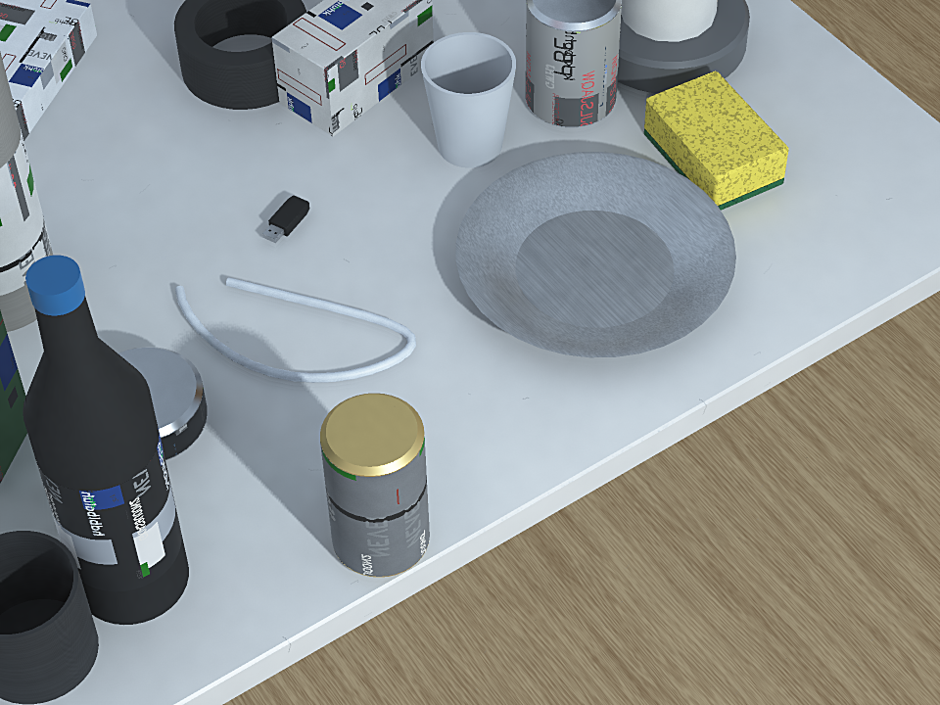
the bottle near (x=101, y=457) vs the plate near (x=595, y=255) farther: The plate
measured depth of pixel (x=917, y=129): 1.58 metres
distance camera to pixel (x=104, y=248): 1.51 metres
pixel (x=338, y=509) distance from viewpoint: 1.27 metres
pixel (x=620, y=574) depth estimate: 2.43 metres
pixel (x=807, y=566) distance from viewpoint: 2.43 metres
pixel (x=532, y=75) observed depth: 1.57 metres
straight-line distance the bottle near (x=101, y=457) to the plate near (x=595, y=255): 0.48 metres
